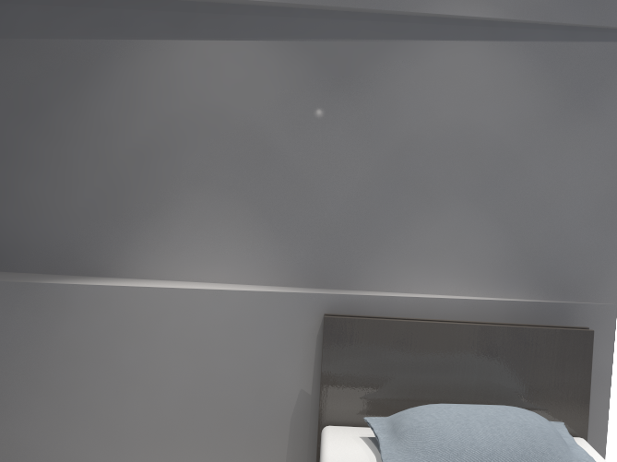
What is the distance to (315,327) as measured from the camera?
3.15 metres

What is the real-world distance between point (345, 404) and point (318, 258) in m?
0.59

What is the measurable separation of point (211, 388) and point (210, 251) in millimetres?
543

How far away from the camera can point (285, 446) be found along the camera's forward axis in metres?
3.17

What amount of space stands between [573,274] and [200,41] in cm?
175

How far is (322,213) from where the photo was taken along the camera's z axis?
3.27 m

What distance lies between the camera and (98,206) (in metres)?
3.29

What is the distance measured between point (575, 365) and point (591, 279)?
1.30ft

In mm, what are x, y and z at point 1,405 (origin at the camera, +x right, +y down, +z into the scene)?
(-1126, 642, 3065)

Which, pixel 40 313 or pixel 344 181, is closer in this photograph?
pixel 40 313

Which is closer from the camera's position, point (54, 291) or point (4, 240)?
point (54, 291)

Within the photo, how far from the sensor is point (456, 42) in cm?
322

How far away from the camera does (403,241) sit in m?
3.27

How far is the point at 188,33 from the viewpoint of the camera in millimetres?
3245

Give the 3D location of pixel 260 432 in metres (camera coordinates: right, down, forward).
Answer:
(-0.18, 0.78, 3.16)

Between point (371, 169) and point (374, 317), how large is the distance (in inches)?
23.3

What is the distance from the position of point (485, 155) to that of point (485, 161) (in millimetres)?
26

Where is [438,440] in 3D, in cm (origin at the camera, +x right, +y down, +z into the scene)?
(41, 66, 256)

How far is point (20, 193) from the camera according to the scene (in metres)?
3.30

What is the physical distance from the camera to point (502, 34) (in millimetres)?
3213

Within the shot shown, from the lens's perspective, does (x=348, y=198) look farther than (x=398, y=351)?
Yes
